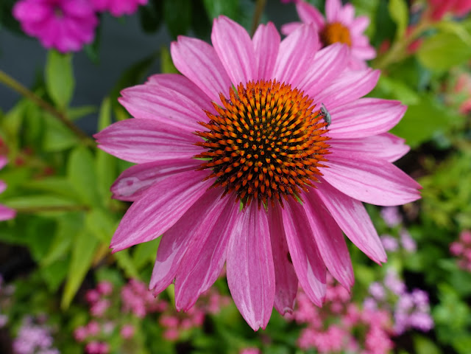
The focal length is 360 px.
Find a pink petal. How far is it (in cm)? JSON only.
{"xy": [252, 266], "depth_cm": 9.1}
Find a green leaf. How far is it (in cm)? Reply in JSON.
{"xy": [79, 264], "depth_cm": 16.4}
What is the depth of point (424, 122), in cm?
17.1
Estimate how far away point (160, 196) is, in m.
0.090
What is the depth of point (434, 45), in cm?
20.6
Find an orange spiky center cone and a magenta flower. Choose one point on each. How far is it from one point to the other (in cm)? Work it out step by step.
Orange spiky center cone: at (263, 142), depth ~ 10.4 cm
Magenta flower: at (257, 167), depth ~ 10.0 cm
Gap in the image plane ~ 0.7 cm
Depth gap = 10.4 - 10.0 = 0.4 cm
Straight-line distance = sqrt(gap in the image plane**2 + depth gap**2) = sqrt(0.7**2 + 0.4**2) = 0.8 cm
